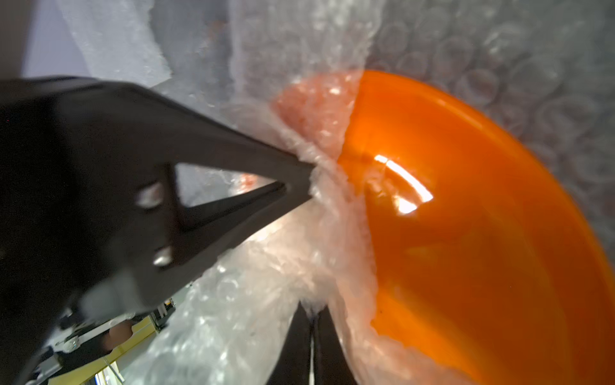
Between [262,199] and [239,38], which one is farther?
[239,38]

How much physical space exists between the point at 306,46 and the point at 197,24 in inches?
3.72

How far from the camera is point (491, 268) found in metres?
0.07

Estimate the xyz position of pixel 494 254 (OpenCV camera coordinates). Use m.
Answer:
(0.062, 0.020, 0.071)

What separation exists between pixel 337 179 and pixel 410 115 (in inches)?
1.44

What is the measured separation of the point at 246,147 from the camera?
7.5 cm

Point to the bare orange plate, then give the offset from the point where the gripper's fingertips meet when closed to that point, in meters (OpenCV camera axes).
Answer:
[465, 217], offset (0.054, -0.042, -0.022)

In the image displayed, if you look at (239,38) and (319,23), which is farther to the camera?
(239,38)

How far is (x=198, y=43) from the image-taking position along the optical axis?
5.64 inches

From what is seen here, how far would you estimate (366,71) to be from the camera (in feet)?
0.26

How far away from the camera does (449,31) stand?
0.201 feet

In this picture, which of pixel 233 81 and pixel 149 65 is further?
pixel 149 65

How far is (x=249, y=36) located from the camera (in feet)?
0.36

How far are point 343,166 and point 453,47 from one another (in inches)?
2.05

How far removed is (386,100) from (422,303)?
0.08 meters

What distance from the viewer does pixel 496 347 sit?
0.258 ft

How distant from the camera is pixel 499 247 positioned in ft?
0.23

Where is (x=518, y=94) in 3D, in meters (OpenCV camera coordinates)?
(0.056, -0.023, 0.056)
